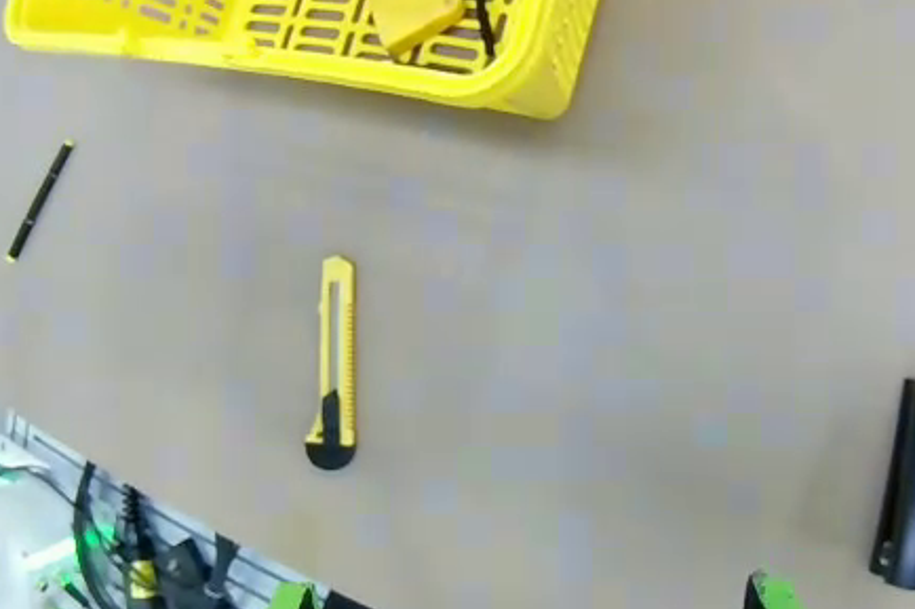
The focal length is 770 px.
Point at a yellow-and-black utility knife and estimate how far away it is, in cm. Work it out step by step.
Position in the image: (329, 445)
Edge pixels: (331, 256), (331, 468)
Span in pixels = 468 - 256 = 212 px
Real span ≈ 14.4 cm
Distance = focal length * real span / span in pixels = 770 * 14.4 / 212 = 52.3 cm
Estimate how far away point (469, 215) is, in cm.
48.1
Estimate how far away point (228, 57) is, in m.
0.31
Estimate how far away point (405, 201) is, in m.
0.49
